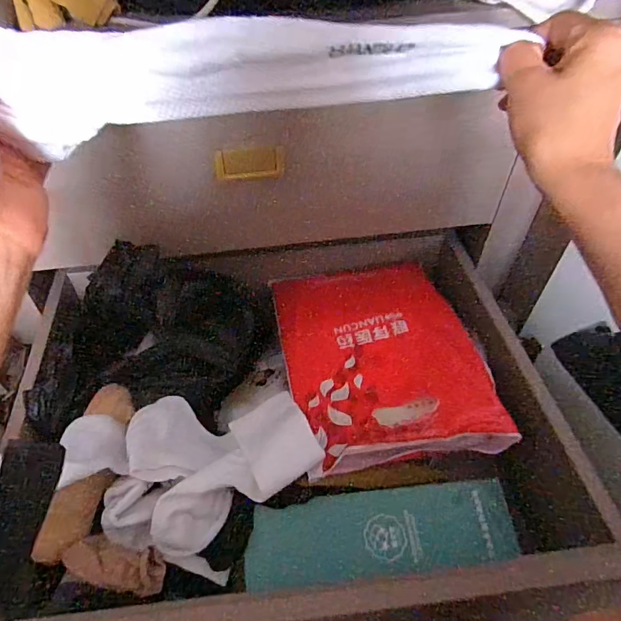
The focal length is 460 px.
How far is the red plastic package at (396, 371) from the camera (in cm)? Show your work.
Edges: (289, 387), (485, 360)
Real size ≈ 23.7 cm
Size in the image = √((485 - 289)² + (387 - 360)²) = 198 px
Distance = focal length · real size / size in the image = 460 · 23.7 / 198 = 55.1 cm
